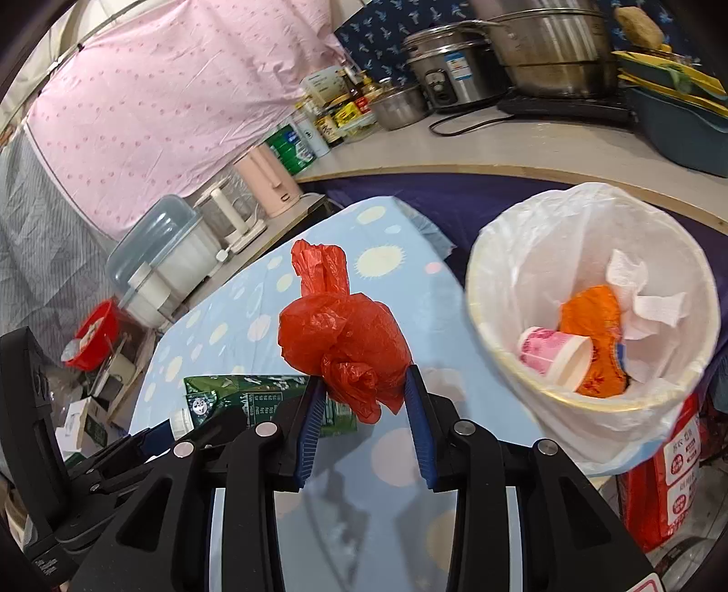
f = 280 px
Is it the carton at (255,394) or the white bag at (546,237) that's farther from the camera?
the white bag
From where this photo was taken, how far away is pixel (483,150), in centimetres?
approximately 37.4 centimetres
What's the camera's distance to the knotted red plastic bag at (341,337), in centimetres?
approximately 10.6 centimetres
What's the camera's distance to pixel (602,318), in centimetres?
approximately 21.4 centimetres
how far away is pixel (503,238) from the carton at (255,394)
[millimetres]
approximately 257 millimetres
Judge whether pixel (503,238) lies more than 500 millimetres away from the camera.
no
